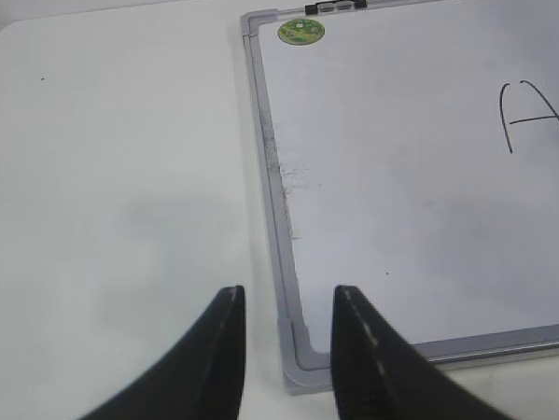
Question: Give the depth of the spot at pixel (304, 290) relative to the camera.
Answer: 36.0 cm

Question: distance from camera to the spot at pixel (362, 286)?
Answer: 35.8 cm

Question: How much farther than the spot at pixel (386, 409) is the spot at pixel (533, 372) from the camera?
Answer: 24.8 cm

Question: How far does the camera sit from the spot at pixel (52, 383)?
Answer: 33.5 cm

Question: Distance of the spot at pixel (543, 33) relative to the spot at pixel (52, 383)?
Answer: 60.0 cm

